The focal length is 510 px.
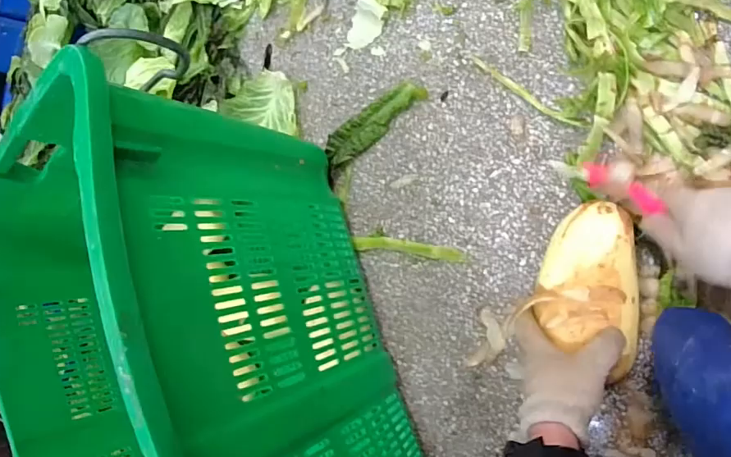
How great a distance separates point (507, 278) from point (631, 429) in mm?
218

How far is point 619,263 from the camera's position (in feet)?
1.34

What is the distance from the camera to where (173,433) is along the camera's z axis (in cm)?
29.7

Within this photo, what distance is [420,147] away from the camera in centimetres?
58.3

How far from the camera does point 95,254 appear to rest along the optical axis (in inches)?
11.97

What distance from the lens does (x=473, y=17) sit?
0.54m

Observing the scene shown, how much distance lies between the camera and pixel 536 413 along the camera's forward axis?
1.230ft

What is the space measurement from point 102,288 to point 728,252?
457mm

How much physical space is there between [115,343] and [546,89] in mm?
468

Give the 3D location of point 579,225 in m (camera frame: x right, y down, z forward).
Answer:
(0.193, -0.002, 0.428)

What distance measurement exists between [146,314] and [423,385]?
369 mm

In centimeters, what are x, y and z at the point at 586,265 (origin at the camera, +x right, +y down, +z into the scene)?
(19.5, 3.5, 41.8)

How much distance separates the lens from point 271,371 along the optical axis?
0.42 meters

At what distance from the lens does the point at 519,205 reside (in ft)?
1.70

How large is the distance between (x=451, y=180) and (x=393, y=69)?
0.16 meters

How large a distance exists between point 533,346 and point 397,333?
0.21 m

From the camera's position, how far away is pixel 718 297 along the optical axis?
39.3 centimetres

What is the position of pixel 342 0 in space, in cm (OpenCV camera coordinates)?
(-4.2, -30.8, 64.1)
